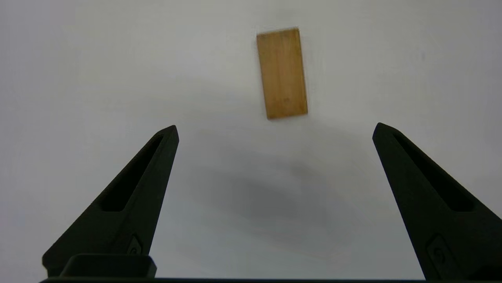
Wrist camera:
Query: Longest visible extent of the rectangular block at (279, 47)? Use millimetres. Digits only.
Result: 67
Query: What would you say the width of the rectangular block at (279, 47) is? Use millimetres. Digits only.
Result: 33
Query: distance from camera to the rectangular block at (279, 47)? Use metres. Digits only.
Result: 0.200
